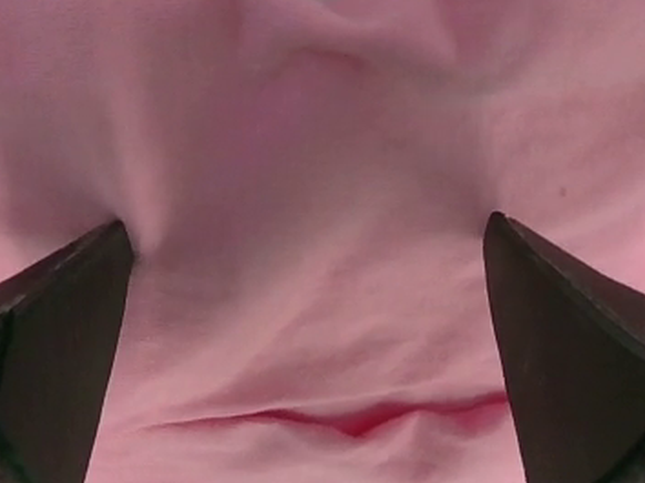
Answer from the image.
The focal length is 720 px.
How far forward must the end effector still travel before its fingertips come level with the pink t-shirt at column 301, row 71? 0.5in
